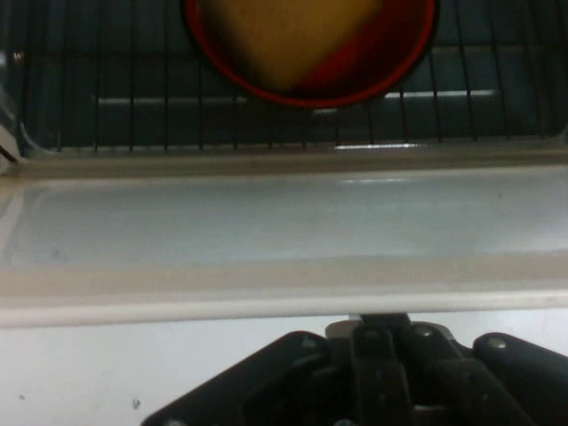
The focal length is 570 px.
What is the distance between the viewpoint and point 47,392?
38.2cm

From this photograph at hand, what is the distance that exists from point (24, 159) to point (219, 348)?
0.180 m

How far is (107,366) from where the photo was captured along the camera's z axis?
1.274 ft

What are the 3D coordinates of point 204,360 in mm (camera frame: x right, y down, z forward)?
(-54, 100, 391)

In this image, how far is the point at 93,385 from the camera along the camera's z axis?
0.385 m

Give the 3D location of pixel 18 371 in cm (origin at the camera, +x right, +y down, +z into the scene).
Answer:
(-17.7, 10.6, 38.5)

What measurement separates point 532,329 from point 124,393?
279mm

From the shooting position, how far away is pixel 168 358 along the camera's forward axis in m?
0.391

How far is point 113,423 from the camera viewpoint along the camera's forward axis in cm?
37.9

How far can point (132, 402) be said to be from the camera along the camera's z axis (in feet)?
1.254

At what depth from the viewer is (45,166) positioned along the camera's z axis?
38.1 cm

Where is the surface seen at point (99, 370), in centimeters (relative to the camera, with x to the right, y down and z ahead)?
(-12.4, 10.6, 38.7)

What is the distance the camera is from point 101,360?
38.9 centimetres

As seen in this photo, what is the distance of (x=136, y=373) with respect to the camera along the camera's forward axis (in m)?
0.388

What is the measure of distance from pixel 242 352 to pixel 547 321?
211mm

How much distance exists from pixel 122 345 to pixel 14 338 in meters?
0.073
